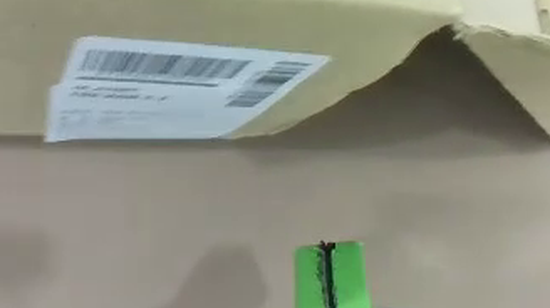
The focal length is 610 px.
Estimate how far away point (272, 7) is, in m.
0.094
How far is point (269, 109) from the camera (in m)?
0.150
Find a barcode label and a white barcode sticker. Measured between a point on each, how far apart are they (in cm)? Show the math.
Barcode label: at (99, 62), depth ~ 11.0 cm
White barcode sticker: at (124, 87), depth ~ 12.5 cm
Offset across the image ~ 0.4 cm
Depth offset = 12.5 - 11.0 = 1.5 cm
Total distance = sqrt(offset across the image**2 + depth offset**2) = sqrt(0.4**2 + 1.5**2) = 1.6 cm
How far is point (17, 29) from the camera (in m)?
0.093
